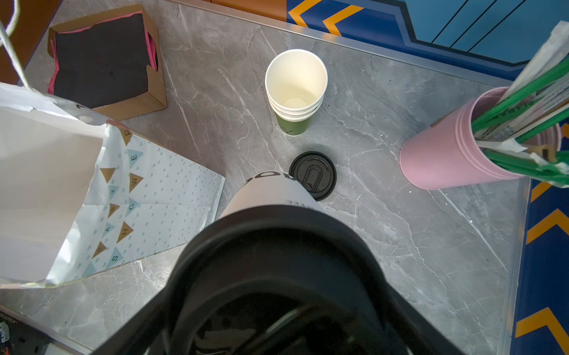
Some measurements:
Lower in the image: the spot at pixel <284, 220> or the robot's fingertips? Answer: the robot's fingertips
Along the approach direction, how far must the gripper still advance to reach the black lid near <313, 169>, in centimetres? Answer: 26.8 cm
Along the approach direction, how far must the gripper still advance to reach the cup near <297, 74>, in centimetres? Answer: 27.2 cm
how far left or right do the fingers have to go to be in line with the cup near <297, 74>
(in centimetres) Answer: right by 2.6 cm
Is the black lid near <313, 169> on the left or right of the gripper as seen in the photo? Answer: right
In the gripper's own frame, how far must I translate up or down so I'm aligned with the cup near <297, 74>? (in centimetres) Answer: up by 7.8 cm
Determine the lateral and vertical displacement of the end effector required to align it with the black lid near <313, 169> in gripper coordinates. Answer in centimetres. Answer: right by 6.1 cm, down by 6.9 cm
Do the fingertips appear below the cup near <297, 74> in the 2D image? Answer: yes
